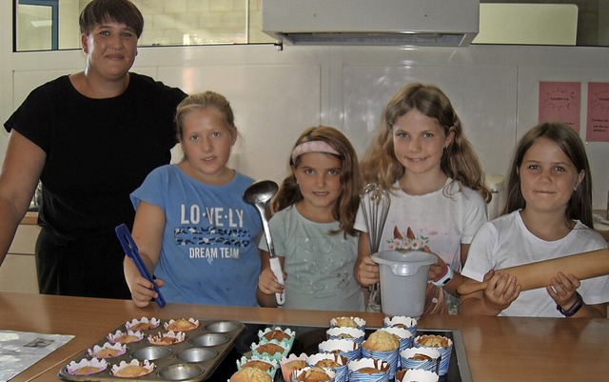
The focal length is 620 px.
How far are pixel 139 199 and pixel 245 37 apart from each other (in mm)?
1595

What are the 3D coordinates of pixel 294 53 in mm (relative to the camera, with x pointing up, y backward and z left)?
(620, -2791, 45)

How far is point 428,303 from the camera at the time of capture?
1.49 meters

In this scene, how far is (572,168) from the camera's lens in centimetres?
141

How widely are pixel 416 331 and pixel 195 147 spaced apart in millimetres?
711

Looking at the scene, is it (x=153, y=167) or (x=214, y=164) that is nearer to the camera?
(x=214, y=164)

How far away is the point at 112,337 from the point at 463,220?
0.91 m

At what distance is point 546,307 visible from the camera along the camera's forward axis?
1370mm

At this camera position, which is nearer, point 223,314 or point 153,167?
point 223,314

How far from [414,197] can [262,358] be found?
787 mm

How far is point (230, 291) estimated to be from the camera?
1424 mm

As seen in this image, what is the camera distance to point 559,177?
54.9 inches

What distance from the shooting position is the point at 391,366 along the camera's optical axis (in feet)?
2.90

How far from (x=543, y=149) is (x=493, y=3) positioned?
152cm

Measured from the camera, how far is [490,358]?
94 centimetres

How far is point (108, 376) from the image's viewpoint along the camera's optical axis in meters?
0.85

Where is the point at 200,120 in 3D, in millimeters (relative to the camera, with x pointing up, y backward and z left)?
(169, -1481, 250)

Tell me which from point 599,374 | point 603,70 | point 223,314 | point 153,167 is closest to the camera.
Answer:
point 599,374

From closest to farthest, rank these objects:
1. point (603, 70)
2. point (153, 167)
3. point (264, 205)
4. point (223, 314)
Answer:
point (223, 314), point (264, 205), point (153, 167), point (603, 70)

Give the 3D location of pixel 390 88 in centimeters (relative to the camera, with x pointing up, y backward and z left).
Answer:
(46, -278, -39)

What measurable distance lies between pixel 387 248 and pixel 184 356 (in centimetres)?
74

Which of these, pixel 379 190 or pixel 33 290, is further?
pixel 33 290

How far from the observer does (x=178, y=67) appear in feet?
9.57
